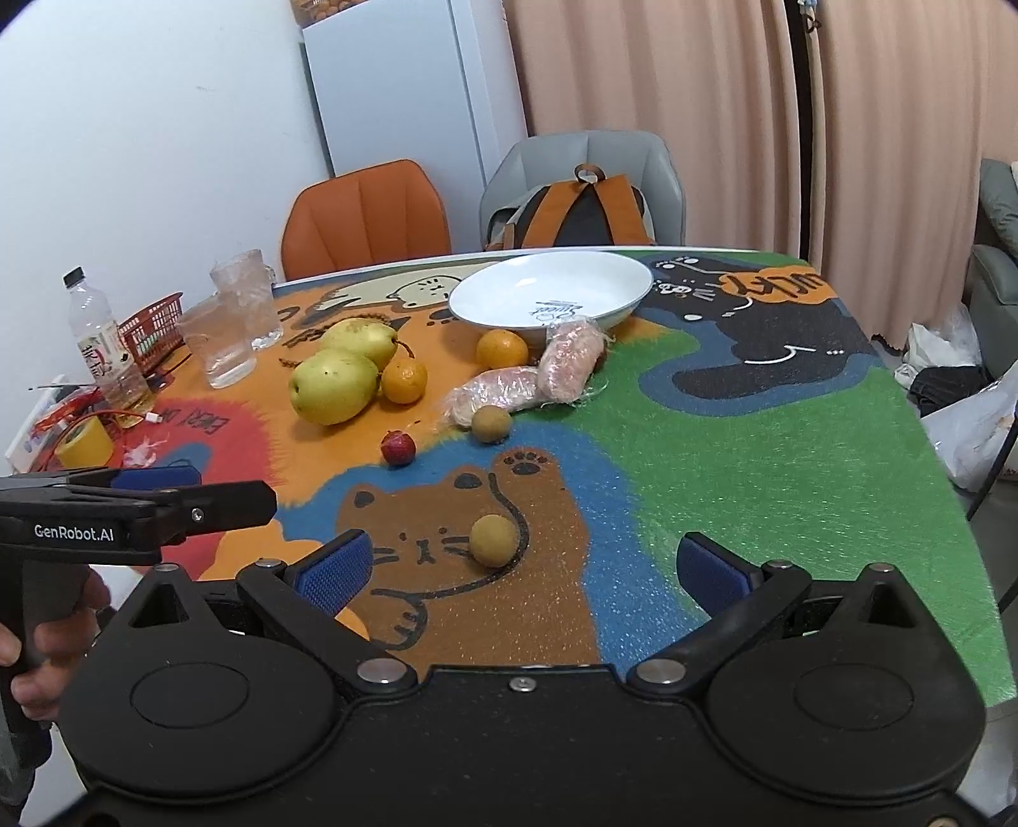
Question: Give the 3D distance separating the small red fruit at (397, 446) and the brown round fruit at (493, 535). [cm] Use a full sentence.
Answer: From the small red fruit at (397, 446) to the brown round fruit at (493, 535) it is 11.7 centimeters.

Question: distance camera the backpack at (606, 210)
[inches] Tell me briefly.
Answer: The backpack at (606, 210) sits 34.5 inches from the camera.

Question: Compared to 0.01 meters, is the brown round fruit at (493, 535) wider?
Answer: yes

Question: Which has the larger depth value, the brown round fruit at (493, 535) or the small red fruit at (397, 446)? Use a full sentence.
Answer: Comparing the small red fruit at (397, 446) and the brown round fruit at (493, 535), the more distant object is the small red fruit.

